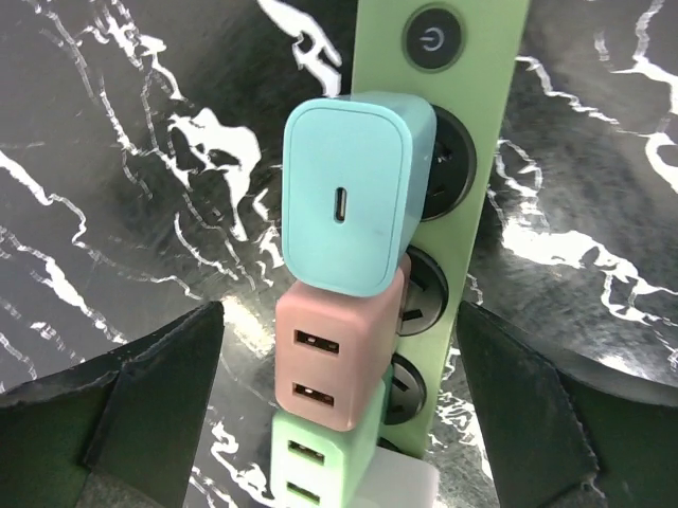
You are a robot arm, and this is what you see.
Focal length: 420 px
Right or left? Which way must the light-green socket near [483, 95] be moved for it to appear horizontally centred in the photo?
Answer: Left
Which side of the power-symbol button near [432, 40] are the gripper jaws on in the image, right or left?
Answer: Left
